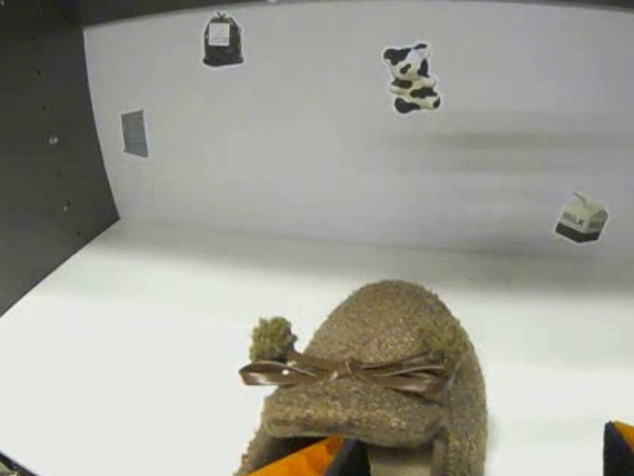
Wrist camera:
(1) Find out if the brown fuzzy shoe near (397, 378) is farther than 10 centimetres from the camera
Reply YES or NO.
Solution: YES.
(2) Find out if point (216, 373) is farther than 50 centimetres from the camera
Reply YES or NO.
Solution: NO.
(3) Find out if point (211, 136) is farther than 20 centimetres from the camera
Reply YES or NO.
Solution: YES.
